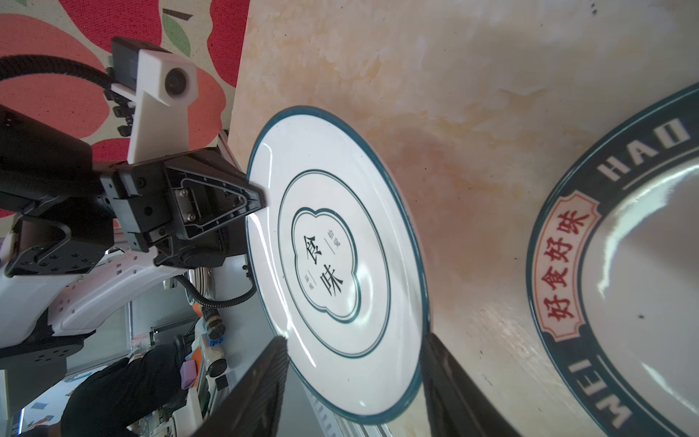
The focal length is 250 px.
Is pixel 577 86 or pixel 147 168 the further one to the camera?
pixel 147 168

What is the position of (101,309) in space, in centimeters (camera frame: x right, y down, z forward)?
(-35.5, 13.3, 34.5)

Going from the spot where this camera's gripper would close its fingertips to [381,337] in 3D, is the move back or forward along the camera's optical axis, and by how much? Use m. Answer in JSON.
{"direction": "forward", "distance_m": 0.036}

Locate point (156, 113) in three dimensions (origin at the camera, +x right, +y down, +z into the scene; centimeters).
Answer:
(-15.8, -7.1, 19.6)

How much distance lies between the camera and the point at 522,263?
163 mm

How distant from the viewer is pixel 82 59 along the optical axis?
16.45 inches

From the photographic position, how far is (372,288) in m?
0.13

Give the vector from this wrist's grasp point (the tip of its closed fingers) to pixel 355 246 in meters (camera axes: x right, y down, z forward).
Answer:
(0.002, -0.030, 0.046)

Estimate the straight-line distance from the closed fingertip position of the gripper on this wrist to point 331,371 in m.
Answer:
0.09

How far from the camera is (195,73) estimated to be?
7.85 inches

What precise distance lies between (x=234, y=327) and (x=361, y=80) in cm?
60.0

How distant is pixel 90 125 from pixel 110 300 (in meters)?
0.34

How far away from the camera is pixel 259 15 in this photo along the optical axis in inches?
16.75

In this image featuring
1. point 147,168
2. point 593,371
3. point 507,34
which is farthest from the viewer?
point 147,168

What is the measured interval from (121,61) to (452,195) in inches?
10.32

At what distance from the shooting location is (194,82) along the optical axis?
0.20 m

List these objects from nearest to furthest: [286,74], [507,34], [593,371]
[593,371], [507,34], [286,74]

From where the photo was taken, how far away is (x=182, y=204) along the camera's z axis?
204 mm

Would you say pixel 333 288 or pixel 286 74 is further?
pixel 286 74

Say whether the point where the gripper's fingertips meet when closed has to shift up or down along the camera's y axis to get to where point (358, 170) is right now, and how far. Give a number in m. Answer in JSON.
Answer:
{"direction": "up", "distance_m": 0.068}

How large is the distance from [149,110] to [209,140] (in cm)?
49.0

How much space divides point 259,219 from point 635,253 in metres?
0.25

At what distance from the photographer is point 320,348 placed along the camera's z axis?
176mm

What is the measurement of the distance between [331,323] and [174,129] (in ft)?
0.67

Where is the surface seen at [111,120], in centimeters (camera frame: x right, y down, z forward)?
(-48.1, -16.3, 48.6)

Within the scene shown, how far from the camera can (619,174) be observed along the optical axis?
0.12 meters

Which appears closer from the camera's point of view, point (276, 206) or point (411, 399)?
point (411, 399)
